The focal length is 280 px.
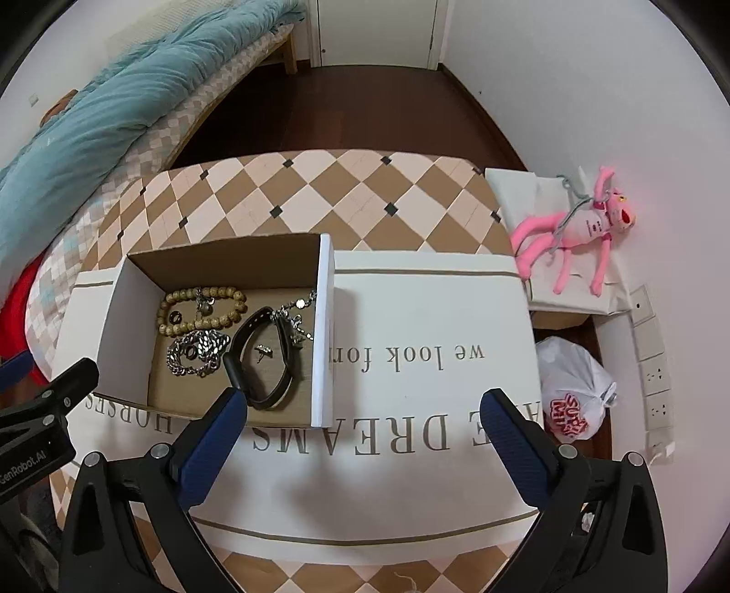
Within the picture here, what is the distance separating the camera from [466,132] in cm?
110.9

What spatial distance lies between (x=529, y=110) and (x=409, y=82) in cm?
97.0

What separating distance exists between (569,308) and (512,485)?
513mm

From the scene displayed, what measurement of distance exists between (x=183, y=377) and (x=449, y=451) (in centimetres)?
22.8

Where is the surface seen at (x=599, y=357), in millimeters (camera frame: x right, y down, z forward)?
(681, 136, 588)

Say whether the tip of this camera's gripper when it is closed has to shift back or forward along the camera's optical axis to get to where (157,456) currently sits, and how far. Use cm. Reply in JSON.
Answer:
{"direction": "back", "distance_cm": 7.1}

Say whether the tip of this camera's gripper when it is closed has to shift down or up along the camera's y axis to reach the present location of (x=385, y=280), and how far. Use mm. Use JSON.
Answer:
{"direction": "up", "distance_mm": 62}

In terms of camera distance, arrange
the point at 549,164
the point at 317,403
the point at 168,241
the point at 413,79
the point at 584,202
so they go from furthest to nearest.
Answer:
the point at 413,79 → the point at 549,164 → the point at 584,202 → the point at 168,241 → the point at 317,403

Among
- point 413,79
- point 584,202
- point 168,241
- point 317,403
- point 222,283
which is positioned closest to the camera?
point 317,403

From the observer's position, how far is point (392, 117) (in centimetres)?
112.8

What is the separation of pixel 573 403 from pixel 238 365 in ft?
2.076

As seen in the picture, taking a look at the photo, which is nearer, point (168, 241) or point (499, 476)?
point (499, 476)

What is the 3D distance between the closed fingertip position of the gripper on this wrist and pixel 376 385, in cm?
8.3

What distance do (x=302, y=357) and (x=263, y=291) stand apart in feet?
0.231

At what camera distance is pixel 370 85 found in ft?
4.280

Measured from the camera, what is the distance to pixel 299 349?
217mm

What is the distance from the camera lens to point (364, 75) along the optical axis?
1387 millimetres

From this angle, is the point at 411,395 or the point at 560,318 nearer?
the point at 411,395

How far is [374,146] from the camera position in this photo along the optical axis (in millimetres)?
1017

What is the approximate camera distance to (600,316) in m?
0.592

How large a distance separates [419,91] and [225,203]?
1.634 metres

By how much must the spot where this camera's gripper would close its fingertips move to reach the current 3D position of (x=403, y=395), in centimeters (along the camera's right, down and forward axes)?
(3.0, 2.8, 7.8)

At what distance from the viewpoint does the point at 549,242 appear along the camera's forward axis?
1.864 feet

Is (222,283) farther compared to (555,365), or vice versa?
(555,365)

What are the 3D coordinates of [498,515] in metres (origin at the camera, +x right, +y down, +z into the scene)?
(0.111, 0.167, 0.164)

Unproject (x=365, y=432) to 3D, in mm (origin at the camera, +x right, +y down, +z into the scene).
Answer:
(2, 90, 195)

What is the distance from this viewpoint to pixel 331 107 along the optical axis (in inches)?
45.69
